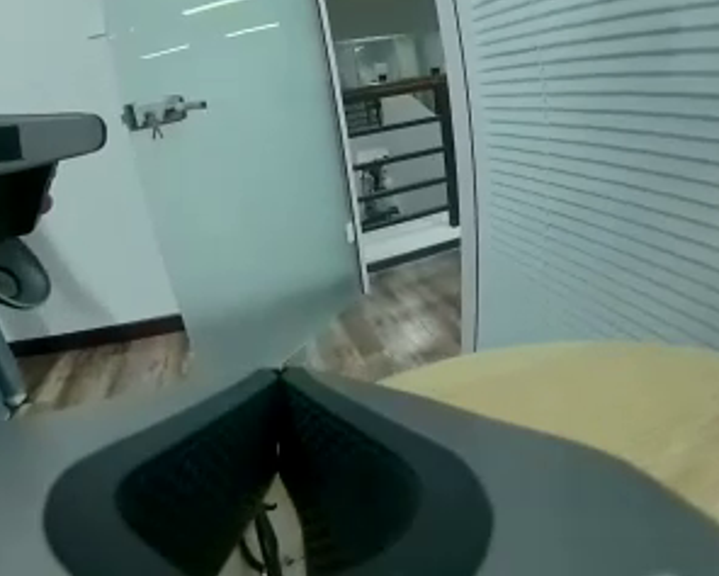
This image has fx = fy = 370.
From the camera's viewpoint, the farther of point (538, 27) and point (120, 339) is point (120, 339).
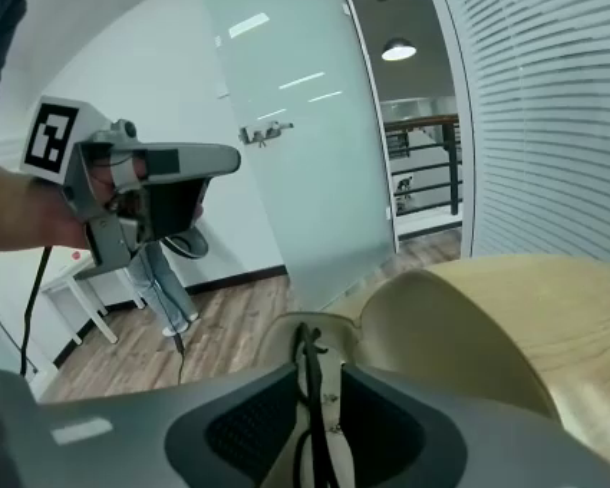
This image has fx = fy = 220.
From the camera's viewpoint, the farther of point (221, 158) and point (412, 81) is point (412, 81).
